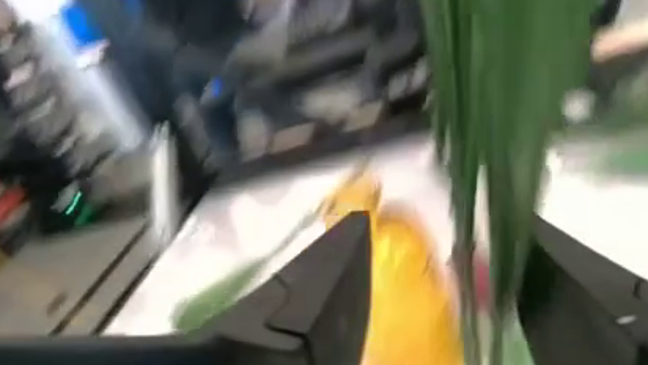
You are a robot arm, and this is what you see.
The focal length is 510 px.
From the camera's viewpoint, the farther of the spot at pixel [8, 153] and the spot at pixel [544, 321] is the spot at pixel [8, 153].
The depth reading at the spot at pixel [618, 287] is 7 cm.
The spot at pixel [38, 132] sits 81 cm from the camera.
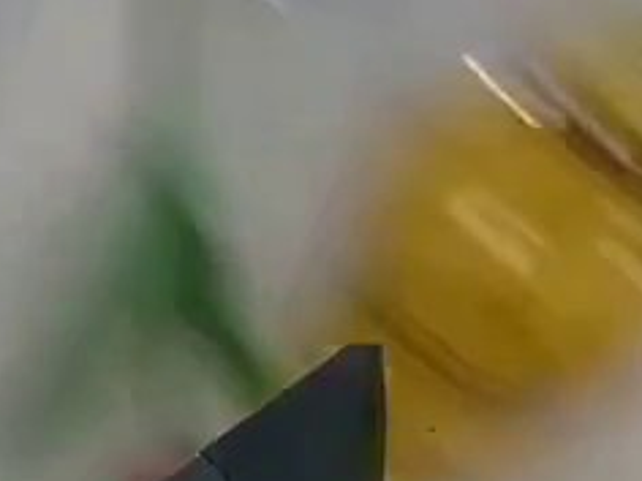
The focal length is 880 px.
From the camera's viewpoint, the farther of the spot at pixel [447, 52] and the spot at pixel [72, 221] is the spot at pixel [447, 52].
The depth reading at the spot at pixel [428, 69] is 30 cm.
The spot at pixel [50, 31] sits 26 cm from the camera.
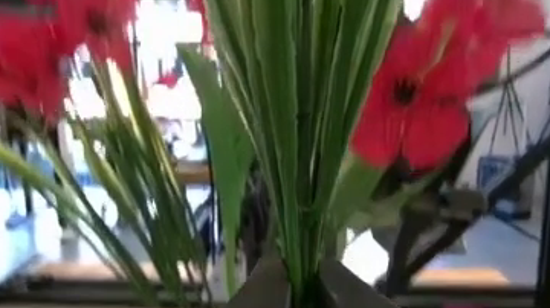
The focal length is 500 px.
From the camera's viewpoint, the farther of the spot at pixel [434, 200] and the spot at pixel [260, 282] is the spot at pixel [434, 200].
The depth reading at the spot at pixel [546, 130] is 59 cm.
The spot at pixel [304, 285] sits 9 cm from the camera.
